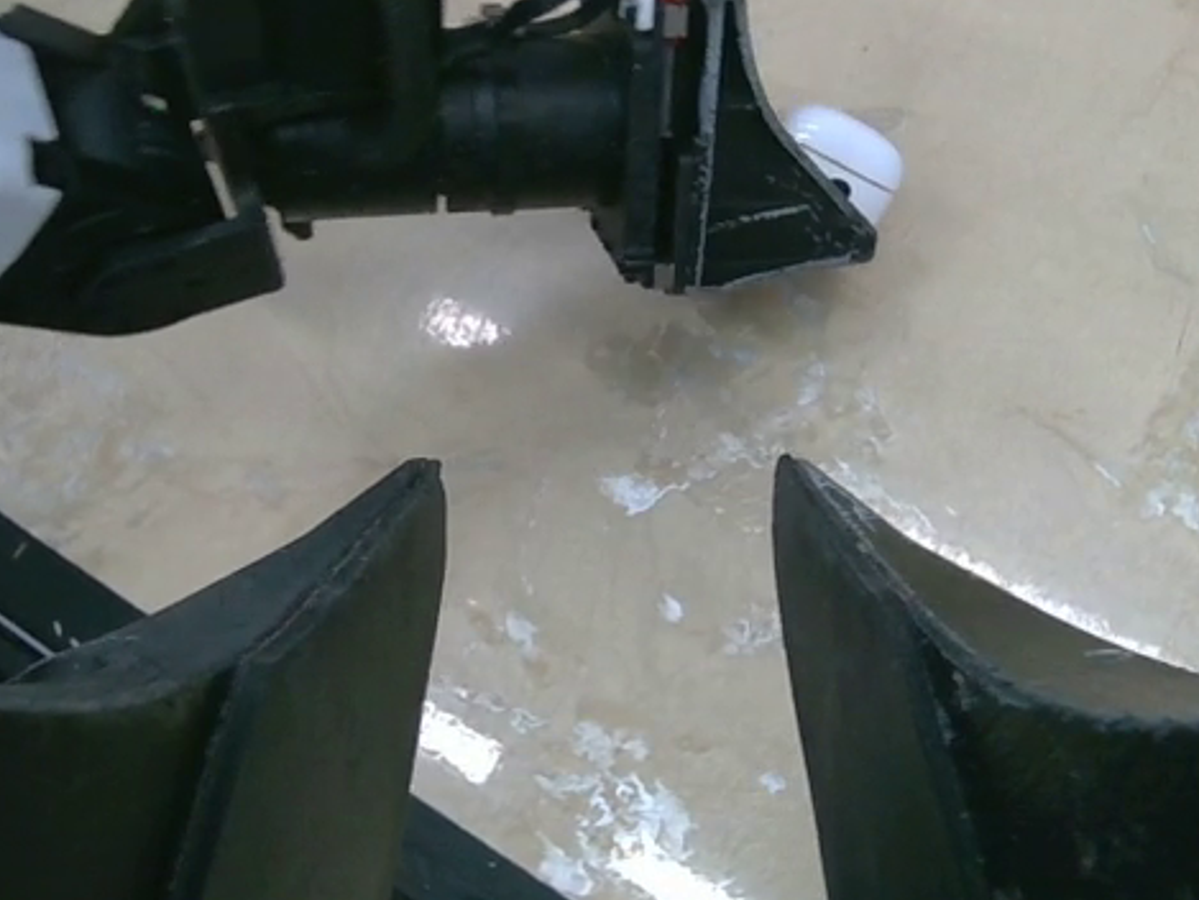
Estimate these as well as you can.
The longest visible dimension of the white earbud seen at column 844, row 147 is 4.7 cm.
The depth at the white earbud seen at column 844, row 147 is 36.0 cm.
